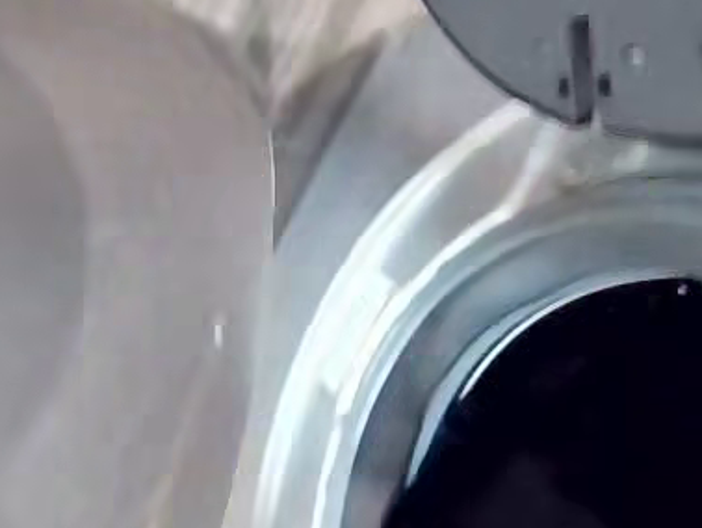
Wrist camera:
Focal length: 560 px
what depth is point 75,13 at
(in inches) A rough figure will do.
7in, roughly.
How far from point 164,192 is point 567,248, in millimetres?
I'd say 101mm.
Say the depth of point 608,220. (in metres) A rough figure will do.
Around 0.12m.
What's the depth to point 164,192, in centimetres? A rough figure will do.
Depth: 15cm.
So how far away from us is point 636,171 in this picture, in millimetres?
That's 121mm.
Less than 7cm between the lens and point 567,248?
Nope.
